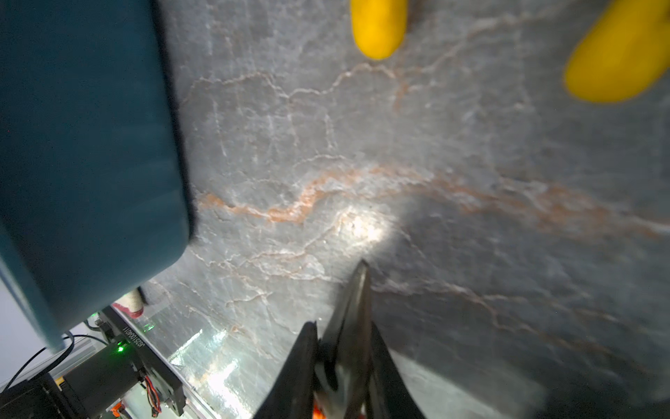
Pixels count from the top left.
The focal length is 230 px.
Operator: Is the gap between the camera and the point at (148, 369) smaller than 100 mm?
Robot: no
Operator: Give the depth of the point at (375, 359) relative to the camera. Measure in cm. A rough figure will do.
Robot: roughly 7 cm
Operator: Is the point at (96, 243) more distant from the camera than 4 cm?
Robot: yes
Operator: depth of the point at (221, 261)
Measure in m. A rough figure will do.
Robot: roughly 0.14 m
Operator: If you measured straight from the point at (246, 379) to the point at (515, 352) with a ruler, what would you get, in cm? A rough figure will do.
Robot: roughly 18 cm
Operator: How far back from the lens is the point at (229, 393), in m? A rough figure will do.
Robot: roughly 0.21 m
